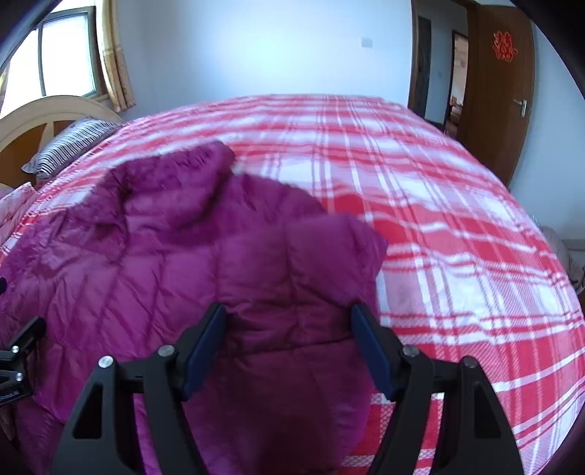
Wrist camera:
Input: Find the bed and give the pixel.
Output: column 420, row 190
Input: distance from camera to the surface at column 155, row 92? Give it in cm. A rough figure will do. Don't use digits.
Output: One hundred forty-eight centimetres.
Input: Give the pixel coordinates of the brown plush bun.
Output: Not in this picture.
